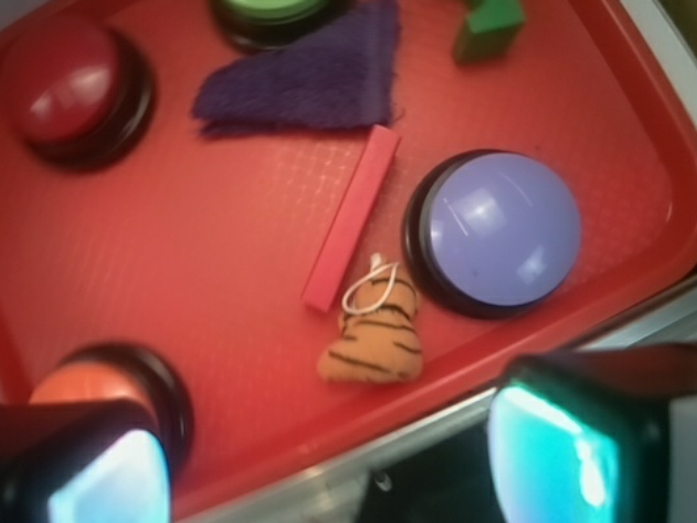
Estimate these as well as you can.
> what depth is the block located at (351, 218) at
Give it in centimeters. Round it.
21 centimeters.
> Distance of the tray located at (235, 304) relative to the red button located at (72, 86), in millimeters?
141 millimeters.
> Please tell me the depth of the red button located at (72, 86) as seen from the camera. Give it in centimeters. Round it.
21 centimeters.
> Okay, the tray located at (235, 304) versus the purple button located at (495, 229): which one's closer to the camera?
The purple button.
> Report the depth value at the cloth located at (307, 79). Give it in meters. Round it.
0.22 meters.
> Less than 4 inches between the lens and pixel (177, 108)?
Nope.
